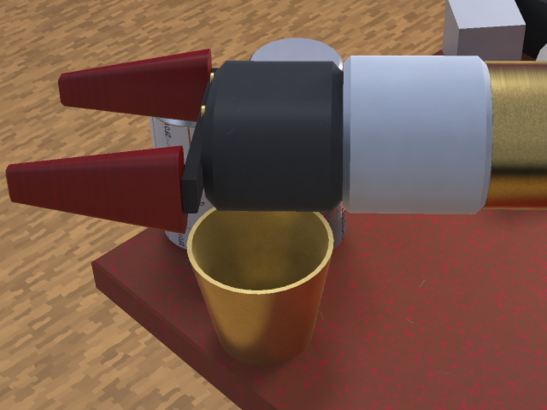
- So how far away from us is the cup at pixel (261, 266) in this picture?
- About 28.9 inches.
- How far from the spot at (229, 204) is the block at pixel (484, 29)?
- About 20.6 inches.
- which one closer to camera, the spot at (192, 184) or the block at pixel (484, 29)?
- The spot at (192, 184).
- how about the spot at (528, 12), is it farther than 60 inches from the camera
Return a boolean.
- False
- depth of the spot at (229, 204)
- About 17.3 inches.
